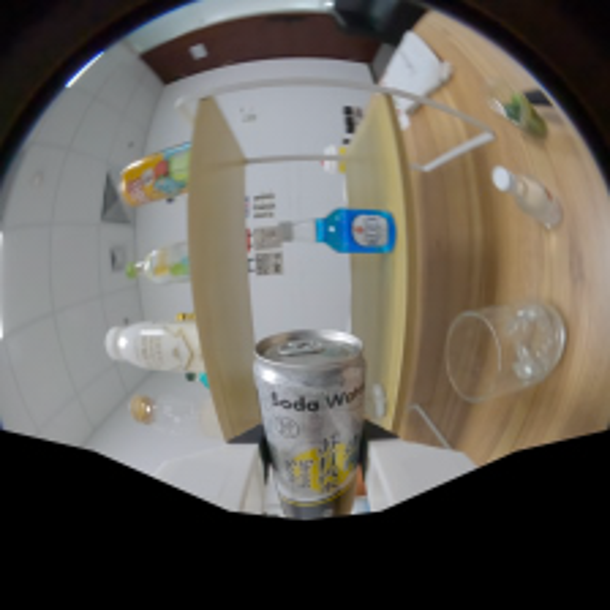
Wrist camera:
### Give me the range from the camera to the spot at pixel (260, 110). (in centimeters) Round it. Tell me briefly.
Maybe 165 cm.

### What is the depth value of the wooden counter at pixel (450, 232) in centimeters? Round it. Tell me briefly.
Depth: 31 cm.

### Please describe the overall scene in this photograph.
A gripper holds a silver can labelled "Soda" in front of a light wooden shelf, with the view turned on its side. Several bottles and other containers stand on the shelf, including one filled with bright blue liquid. A wood-grain surface nearby holds a clear glass container and a small bottle with a white cap.

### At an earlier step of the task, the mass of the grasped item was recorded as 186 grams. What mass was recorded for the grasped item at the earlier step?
186 grams

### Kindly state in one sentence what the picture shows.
The picture is a sideways fisheye view of a gripper holding a silver drink can near a shelf of bottles and a wood-grain surface.

